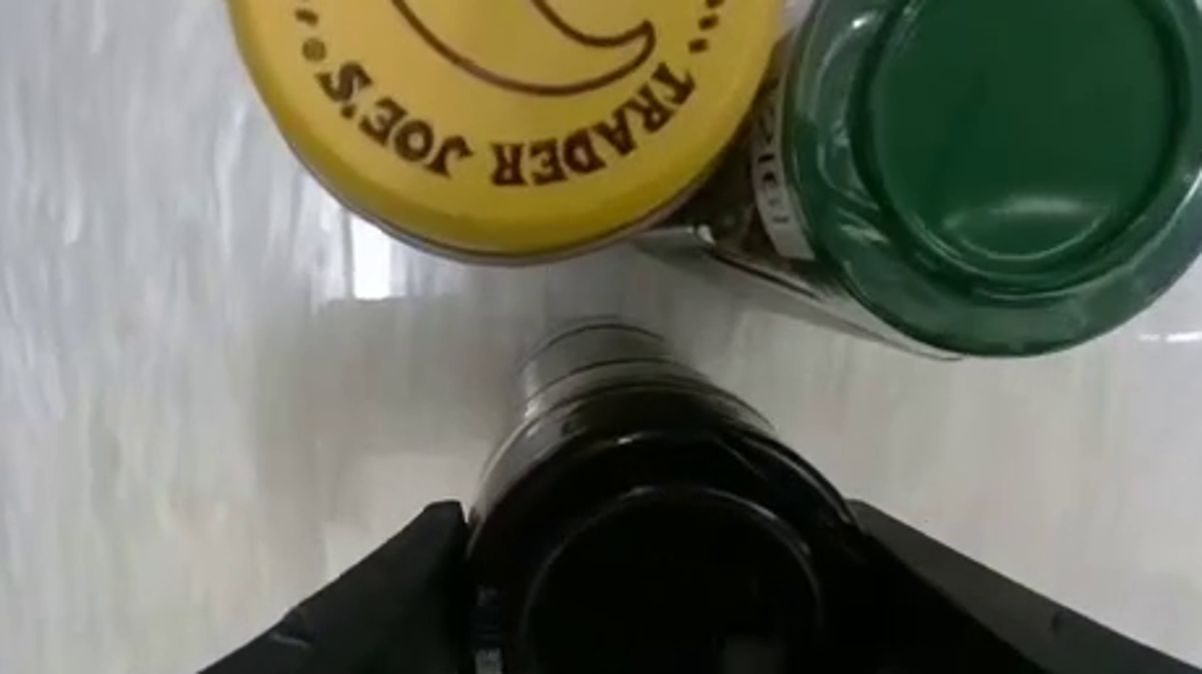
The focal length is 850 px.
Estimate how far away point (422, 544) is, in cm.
9.2
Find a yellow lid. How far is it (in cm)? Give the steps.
Pixel: (505, 79)
Endpoints: (262, 96), (753, 96)
Size in the image = 753 - 262 = 491 px
True size ≈ 4.4 cm
Depth = focal length · true size / size in the image = 850 · 4.4 / 491 = 7.6 cm
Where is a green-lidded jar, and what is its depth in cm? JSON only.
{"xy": [970, 194], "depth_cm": 7.9}
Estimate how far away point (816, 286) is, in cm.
8.7
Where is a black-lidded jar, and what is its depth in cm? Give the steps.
Pixel: (670, 641)
Endpoints: (470, 514), (868, 660)
Size in the image = √((868 - 470)² + (660 - 514)²) = 424 px
True size ≈ 4.5 cm
Depth = focal length · true size / size in the image = 850 · 4.5 / 424 = 9.0 cm
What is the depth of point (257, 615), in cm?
19.7
